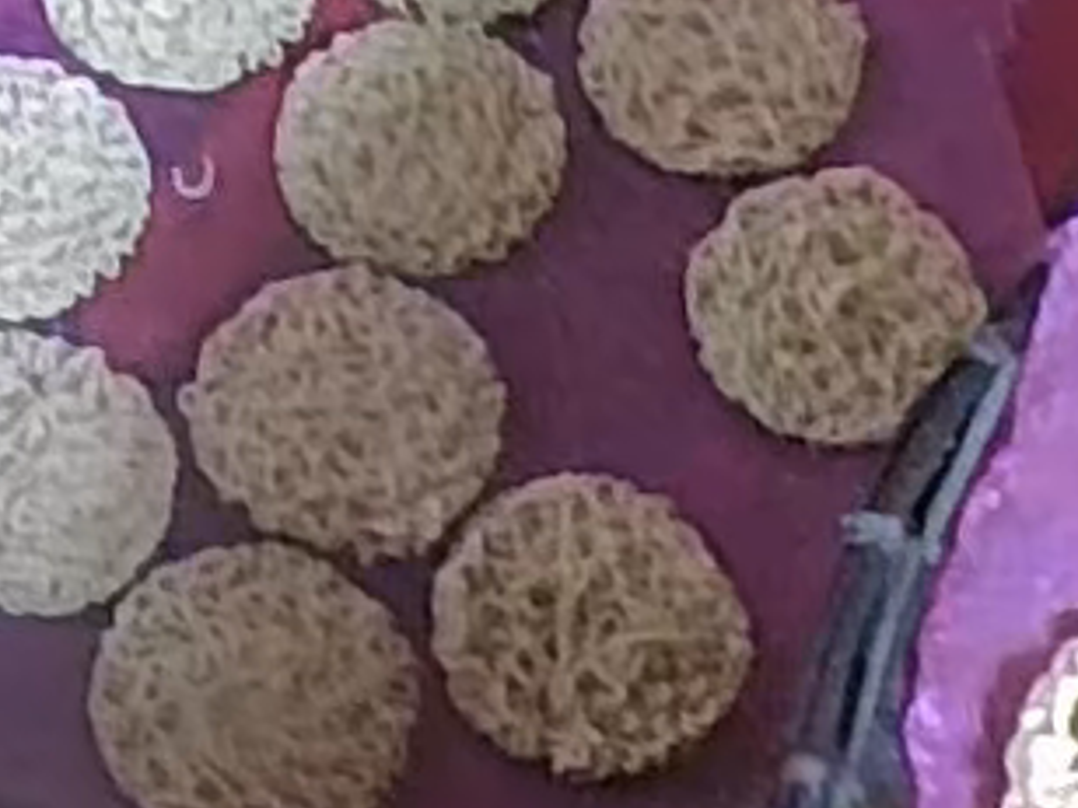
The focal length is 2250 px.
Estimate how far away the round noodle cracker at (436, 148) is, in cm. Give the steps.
Opposite edges: (272, 148), (566, 148)
True span ≈ 7.8 cm
Span in pixels = 566 - 272 = 294 px
Depth = focal length * true span / span in pixels = 2250 * 7.8 / 294 = 59.7 cm
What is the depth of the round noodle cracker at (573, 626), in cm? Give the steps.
Opposite edges: (431, 626), (751, 626)
True span ≈ 7.9 cm
Span in pixels = 751 - 431 = 320 px
Depth = focal length * true span / span in pixels = 2250 * 7.9 / 320 = 55.5 cm
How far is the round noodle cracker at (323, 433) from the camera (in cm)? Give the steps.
Opposite edges: (177, 399), (507, 399)
True span ≈ 8.4 cm
Span in pixels = 507 - 177 = 330 px
Depth = focal length * true span / span in pixels = 2250 * 8.4 / 330 = 57.3 cm
